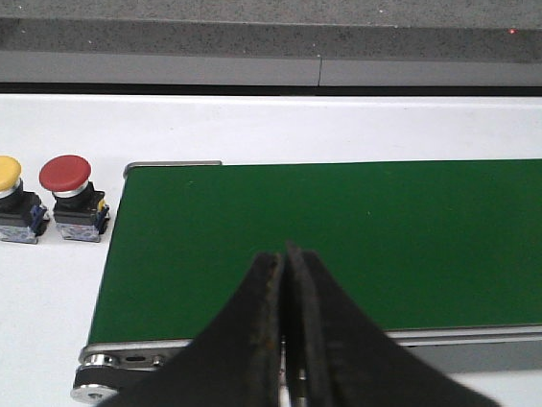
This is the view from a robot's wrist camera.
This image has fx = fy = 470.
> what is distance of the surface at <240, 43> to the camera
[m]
0.514m
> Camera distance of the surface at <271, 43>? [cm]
51.4cm
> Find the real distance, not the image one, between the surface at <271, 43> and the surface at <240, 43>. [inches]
1.3in
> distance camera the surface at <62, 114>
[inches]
21.1in
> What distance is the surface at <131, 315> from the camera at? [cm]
30.5cm
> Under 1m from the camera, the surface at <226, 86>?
yes
